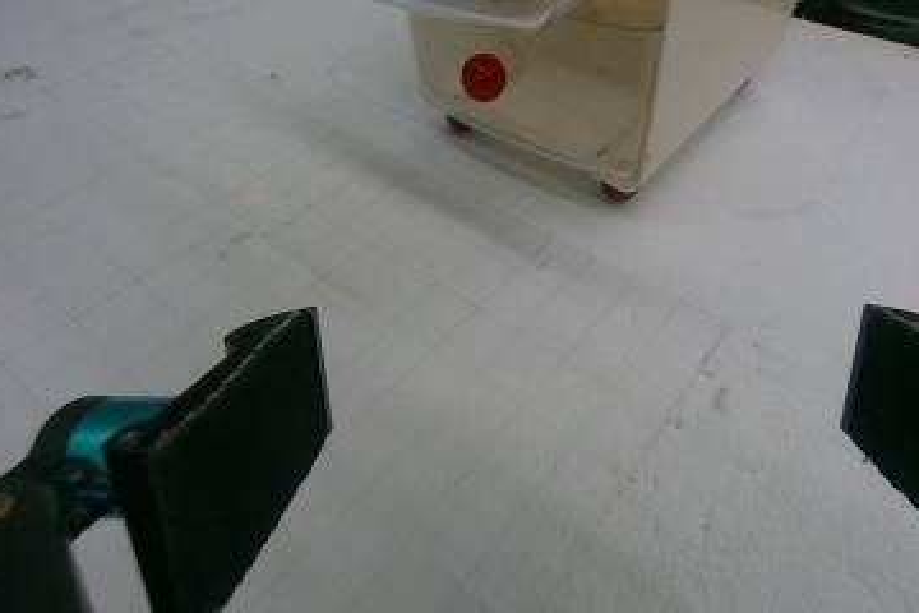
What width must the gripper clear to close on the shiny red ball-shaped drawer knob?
1.6 cm

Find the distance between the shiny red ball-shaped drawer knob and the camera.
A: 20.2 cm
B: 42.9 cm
A

